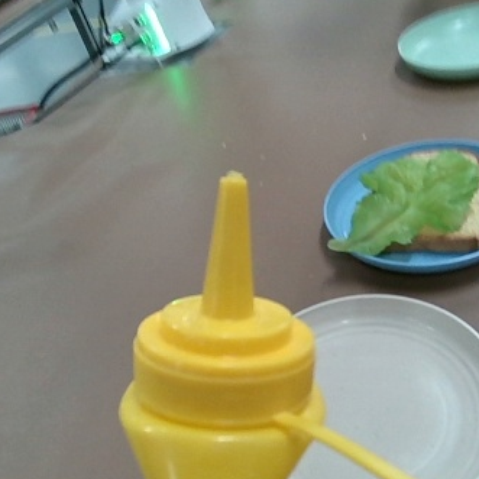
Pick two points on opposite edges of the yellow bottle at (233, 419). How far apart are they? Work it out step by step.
True span ≈ 3.6 cm
Edge pixels: (135, 376), (303, 450)
Apparent span = √((303 − 135)² + (450 − 376)²) = 184 px
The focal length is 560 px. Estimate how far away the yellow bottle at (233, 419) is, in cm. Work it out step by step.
Depth = focal length × true span ÷ apparent span = 560 × 3.6 ÷ 184 = 11.0 cm
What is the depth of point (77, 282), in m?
0.61
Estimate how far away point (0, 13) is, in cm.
179.0
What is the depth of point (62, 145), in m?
0.89
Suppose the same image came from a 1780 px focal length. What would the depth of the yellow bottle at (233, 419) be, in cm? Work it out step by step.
Depth = focal length × true span ÷ apparent span = 1780 × 3.6 ÷ 184 = 34.8 cm
